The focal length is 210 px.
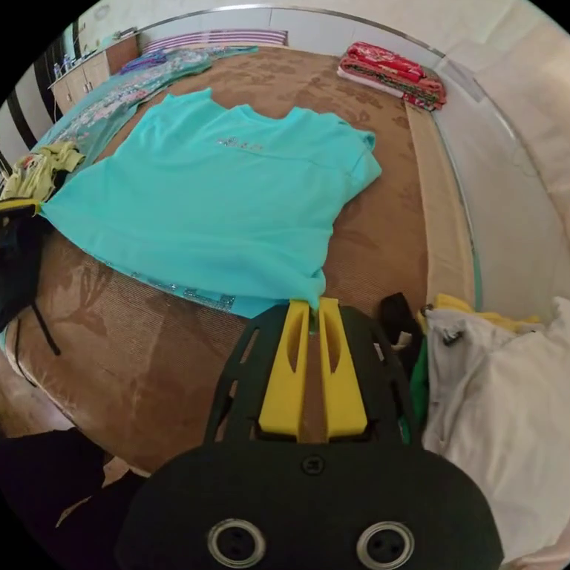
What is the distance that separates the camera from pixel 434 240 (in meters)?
0.37

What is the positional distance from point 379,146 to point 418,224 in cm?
27.2

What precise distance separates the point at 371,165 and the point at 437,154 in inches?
15.69

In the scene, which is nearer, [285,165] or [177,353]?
[177,353]

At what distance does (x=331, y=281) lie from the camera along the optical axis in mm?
320

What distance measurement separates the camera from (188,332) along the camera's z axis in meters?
0.28

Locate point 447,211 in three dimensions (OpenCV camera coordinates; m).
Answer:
(0.402, -0.198, 0.411)

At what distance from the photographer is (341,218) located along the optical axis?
367 millimetres

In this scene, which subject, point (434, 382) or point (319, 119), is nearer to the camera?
point (434, 382)

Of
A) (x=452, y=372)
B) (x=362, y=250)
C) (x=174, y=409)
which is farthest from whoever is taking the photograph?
(x=362, y=250)

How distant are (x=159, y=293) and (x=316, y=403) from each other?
28.5cm

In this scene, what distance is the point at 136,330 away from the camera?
27.8 centimetres

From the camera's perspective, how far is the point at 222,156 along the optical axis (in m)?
0.38

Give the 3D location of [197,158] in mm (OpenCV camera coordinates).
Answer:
(-183, -258, 371)

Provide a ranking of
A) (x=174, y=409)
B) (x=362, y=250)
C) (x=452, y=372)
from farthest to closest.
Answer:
(x=362, y=250)
(x=174, y=409)
(x=452, y=372)

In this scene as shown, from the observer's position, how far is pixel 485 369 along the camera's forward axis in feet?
0.36

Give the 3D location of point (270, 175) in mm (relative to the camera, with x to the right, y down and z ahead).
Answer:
(-30, -201, 360)

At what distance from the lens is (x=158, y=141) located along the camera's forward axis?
0.38 metres

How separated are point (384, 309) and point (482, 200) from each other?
18.11 inches

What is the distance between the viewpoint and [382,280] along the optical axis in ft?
1.07

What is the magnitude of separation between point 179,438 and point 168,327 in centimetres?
16.0

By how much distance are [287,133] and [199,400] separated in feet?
1.74

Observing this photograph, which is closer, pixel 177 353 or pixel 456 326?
pixel 456 326
